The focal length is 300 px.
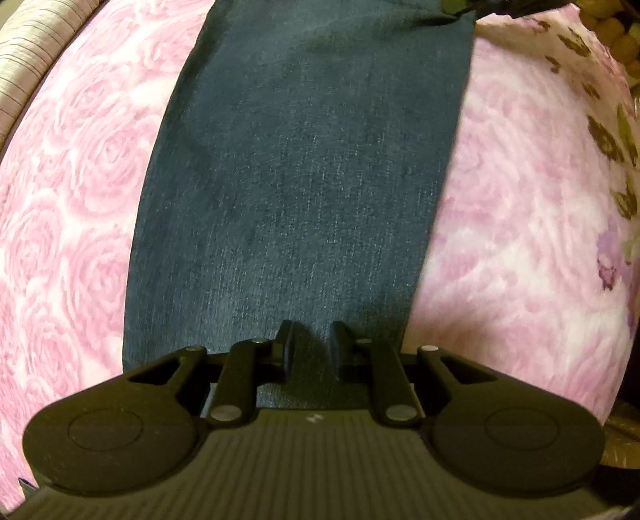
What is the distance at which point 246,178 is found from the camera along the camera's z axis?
7.12 inches

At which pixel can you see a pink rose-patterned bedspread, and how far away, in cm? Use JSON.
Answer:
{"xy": [80, 200], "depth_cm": 20.5}

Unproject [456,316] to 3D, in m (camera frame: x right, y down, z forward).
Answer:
(0.080, 0.033, 0.156)

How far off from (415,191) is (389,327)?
0.261 ft

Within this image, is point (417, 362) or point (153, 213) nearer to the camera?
point (417, 362)

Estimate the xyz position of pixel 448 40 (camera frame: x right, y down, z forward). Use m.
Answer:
(0.104, -0.170, 0.172)

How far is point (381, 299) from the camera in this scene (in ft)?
0.537

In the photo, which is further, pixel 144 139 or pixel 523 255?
pixel 144 139

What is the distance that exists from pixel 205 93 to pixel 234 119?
0.140 ft

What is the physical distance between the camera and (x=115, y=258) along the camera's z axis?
0.640 feet

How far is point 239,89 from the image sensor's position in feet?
0.625

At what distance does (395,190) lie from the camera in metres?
0.168

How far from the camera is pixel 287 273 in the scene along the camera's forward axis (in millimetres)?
172

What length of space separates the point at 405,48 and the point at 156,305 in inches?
10.02

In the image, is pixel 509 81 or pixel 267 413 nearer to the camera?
pixel 267 413

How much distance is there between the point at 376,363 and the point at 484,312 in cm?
10.3

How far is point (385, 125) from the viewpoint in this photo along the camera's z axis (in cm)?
17.3

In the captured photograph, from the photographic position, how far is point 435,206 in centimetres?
16.4
